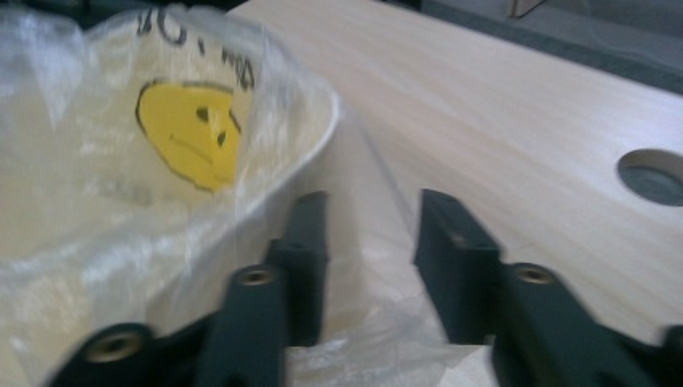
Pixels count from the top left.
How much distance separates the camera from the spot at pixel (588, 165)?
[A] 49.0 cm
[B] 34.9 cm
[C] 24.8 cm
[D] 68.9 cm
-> C
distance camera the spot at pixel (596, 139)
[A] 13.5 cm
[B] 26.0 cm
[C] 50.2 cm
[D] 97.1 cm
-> B
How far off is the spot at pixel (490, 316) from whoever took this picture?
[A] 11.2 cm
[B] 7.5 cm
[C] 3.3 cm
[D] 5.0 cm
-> B
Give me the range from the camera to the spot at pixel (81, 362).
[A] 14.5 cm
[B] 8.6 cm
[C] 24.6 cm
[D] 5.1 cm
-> D
